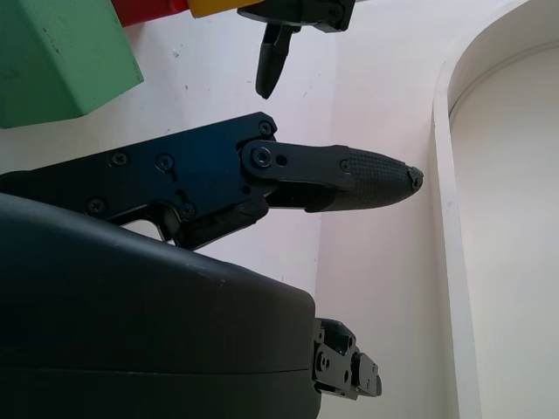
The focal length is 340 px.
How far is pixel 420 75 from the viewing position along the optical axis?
1140mm

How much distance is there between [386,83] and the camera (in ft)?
3.790

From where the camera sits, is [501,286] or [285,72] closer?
[285,72]

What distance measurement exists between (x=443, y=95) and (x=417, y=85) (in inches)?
10.26

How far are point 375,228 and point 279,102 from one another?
541 millimetres

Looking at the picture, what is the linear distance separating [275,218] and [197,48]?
24.1 centimetres

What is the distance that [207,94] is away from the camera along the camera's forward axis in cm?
31.0

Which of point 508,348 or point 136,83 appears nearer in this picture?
point 136,83

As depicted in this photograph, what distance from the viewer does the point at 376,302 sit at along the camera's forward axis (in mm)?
860

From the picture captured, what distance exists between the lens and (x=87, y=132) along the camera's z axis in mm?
190

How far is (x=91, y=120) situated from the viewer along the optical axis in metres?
0.193

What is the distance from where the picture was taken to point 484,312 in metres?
0.760

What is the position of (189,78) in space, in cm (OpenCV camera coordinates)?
(-8.1, -10.9, 28.3)

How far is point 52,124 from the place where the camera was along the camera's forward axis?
17.1 cm

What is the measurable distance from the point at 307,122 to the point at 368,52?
29.59 inches

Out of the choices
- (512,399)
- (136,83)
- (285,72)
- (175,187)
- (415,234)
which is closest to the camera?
(175,187)

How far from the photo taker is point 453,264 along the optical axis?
718mm

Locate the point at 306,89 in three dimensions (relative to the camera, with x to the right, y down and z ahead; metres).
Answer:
(0.035, -0.223, 0.631)

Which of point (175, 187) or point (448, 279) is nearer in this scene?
point (175, 187)

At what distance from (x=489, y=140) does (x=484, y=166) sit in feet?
0.283

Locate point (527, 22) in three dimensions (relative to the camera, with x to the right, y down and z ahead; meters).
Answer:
(0.655, -0.513, 0.928)

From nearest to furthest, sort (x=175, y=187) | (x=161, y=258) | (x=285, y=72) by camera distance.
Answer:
(x=161, y=258)
(x=175, y=187)
(x=285, y=72)

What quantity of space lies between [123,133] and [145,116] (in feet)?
0.081
